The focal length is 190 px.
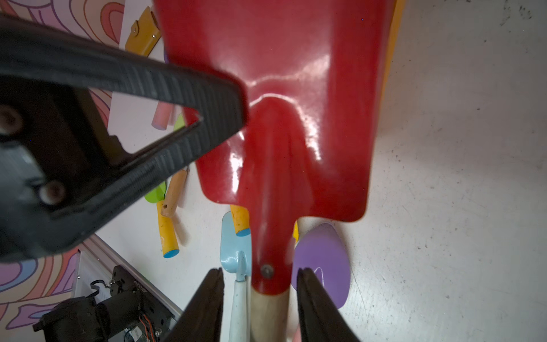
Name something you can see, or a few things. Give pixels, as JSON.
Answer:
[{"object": "handle", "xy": [269, 313]}]

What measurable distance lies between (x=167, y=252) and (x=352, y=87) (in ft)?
1.163

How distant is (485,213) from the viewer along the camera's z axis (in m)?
0.173

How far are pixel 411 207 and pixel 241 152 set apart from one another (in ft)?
0.661

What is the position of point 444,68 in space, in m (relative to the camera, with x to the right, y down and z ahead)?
(0.178, -0.094, 0.189)

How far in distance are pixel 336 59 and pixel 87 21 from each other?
2.313 feet

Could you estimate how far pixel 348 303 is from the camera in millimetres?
224

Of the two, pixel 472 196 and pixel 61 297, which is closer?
pixel 472 196

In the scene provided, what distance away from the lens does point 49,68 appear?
53 mm

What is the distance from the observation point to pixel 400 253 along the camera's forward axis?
0.201 metres

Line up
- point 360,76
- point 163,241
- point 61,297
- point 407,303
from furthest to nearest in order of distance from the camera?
1. point 61,297
2. point 163,241
3. point 407,303
4. point 360,76

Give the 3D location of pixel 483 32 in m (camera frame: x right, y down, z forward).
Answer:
(0.203, -0.119, 0.177)

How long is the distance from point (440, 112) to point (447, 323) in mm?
190

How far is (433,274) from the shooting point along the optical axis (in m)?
0.188

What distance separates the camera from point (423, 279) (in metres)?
0.192

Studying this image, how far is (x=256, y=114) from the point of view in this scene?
0.078 meters

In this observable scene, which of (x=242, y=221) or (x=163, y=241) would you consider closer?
(x=242, y=221)

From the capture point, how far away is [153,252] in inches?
15.51
